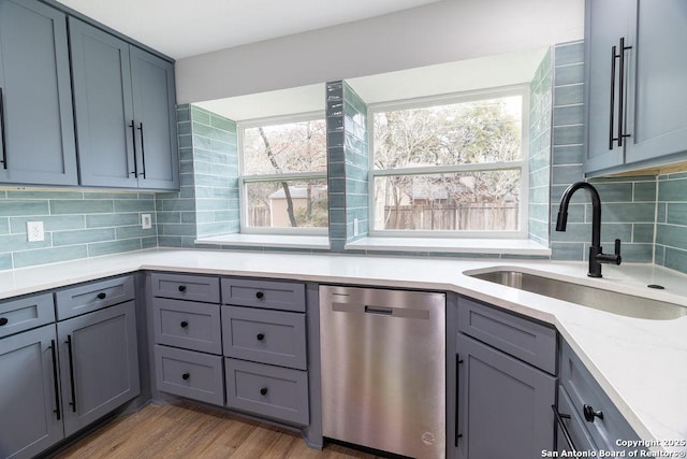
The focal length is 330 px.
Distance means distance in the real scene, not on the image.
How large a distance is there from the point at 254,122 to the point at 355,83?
43.8 inches

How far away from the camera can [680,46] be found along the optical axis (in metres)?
0.95

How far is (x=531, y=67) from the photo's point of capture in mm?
1860

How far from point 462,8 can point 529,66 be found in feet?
1.64

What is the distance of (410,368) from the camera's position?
1469 millimetres

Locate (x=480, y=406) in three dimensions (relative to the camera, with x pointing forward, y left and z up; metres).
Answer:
(1.28, -0.54, -0.69)

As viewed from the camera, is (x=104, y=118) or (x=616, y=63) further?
(x=104, y=118)

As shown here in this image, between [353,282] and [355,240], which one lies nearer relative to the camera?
[353,282]

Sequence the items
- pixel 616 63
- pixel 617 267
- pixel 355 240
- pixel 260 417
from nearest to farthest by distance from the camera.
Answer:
pixel 616 63
pixel 617 267
pixel 260 417
pixel 355 240

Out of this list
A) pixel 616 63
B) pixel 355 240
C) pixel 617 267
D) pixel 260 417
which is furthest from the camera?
pixel 355 240

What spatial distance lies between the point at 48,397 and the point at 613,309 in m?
2.52

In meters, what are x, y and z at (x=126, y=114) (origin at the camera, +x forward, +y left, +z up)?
(2.10, 1.39, 0.73)

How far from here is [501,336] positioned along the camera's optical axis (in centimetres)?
119

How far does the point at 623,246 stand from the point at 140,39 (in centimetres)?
304

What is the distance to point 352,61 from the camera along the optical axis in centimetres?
199

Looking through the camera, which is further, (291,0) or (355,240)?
(355,240)

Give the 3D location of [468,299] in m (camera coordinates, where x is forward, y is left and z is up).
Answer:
(1.32, -0.51, -0.28)

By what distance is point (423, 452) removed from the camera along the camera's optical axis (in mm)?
1485

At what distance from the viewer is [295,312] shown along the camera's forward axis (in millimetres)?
1640

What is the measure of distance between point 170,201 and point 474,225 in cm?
228

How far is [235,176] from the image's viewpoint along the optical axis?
2.84 m

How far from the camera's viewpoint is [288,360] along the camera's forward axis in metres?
1.67

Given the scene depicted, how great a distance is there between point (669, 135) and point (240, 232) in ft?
8.88
